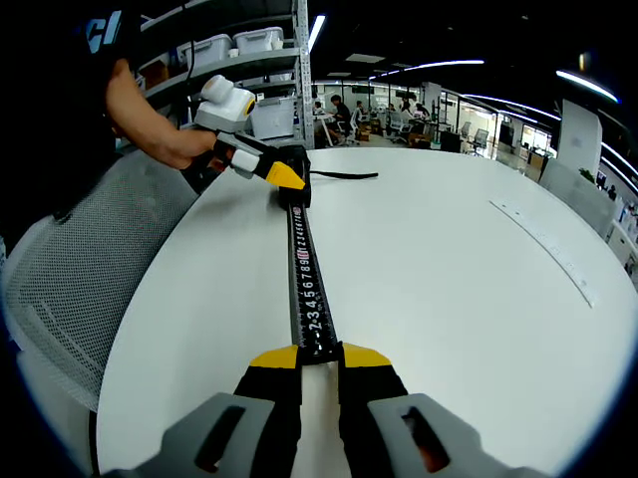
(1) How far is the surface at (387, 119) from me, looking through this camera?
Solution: Roughly 4588 millimetres
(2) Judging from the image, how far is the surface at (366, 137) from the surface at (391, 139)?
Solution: Roughly 687 millimetres
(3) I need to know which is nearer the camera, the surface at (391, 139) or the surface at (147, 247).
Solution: The surface at (147, 247)
